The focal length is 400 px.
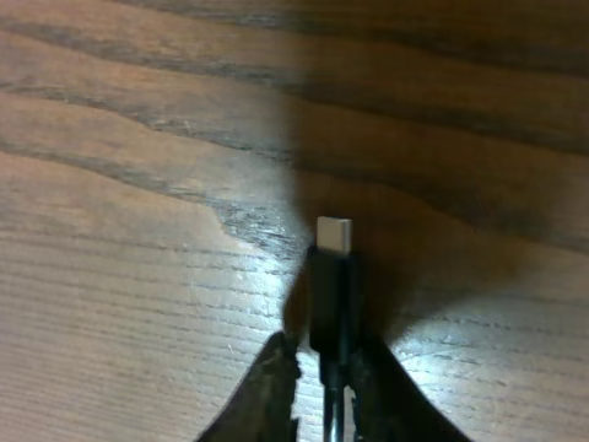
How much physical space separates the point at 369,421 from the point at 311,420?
2.01 inches

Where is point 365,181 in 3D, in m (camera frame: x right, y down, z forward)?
(0.014, -0.008, 0.077)

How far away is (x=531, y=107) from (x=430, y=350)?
5.7 centimetres

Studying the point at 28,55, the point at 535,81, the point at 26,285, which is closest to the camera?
the point at 535,81

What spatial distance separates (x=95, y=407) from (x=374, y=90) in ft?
0.44

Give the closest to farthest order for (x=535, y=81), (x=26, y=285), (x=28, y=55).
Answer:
(x=535, y=81) → (x=28, y=55) → (x=26, y=285)

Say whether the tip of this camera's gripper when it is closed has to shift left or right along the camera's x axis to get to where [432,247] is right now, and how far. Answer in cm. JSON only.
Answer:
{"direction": "right", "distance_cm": 2.4}

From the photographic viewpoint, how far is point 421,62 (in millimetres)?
65

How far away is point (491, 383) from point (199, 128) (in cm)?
8.7

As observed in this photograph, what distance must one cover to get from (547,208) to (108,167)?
91mm

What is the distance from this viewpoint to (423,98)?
0.07m

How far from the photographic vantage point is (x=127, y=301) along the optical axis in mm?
108

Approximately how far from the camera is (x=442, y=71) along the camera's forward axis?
65mm

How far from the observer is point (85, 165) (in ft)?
0.30

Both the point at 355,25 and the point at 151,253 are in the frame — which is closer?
the point at 355,25

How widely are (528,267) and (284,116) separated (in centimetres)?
5.6

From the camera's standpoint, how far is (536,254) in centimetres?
7.5

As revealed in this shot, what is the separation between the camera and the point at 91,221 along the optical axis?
0.324 feet

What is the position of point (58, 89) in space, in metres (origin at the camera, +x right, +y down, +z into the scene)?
(-0.049, -0.028, 0.085)

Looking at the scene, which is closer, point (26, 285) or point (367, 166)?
point (367, 166)

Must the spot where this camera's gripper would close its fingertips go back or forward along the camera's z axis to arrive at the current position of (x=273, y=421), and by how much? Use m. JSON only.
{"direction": "back", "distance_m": 0.035}

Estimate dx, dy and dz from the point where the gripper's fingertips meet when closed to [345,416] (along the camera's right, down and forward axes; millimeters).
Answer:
(9, 14, 3)

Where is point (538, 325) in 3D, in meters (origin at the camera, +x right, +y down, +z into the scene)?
(0.052, 0.022, 0.082)

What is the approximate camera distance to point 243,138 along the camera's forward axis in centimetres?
7.9

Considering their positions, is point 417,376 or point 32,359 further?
point 32,359

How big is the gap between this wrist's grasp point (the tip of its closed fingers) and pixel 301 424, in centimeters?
2.9

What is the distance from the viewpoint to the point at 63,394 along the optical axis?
0.14m
